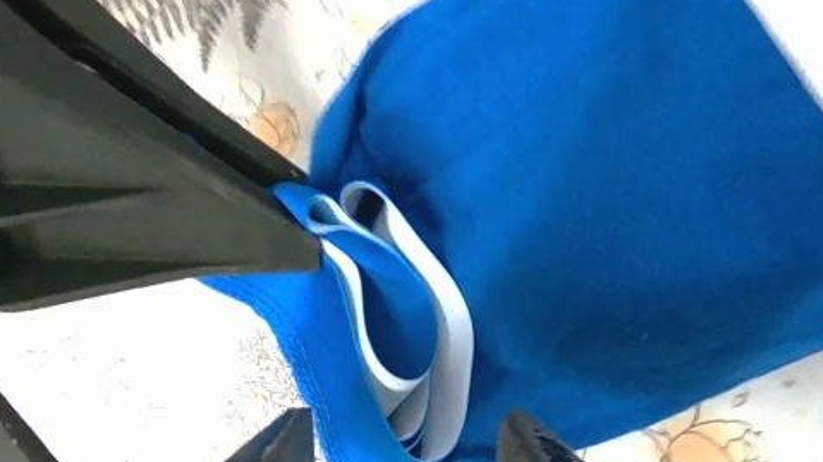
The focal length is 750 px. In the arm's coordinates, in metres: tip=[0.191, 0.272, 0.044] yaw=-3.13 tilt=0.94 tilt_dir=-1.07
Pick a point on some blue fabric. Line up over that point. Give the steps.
Blue fabric: at (605, 151)
Where the gripper would land: (439, 411)
Offset right in the picture ≈ 0.036 m
Offset up in the picture ≈ 0.053 m
Picture right, in the arm's axes = (cos(yaw), sin(yaw)) = (cos(-3.13), sin(-3.13)) = (-1.000, -0.012)
Picture up, in the arm's axes = (-sin(yaw), cos(yaw)) = (0.012, -1.000)
Move = offset right × picture right + offset up × picture up = 0.036 × (-1.000, -0.012) + 0.053 × (0.012, -1.000) = (-0.035, -0.053) m
New position = tip + move = (0.191, 0.272) + (-0.035, -0.053) = (0.156, 0.219) m
Distance to move = √((-0.035)² + (-0.053)²) = 0.064 m
Lined up before moving (within 0.02 m)? 0.064 ≥ 0.02, so no
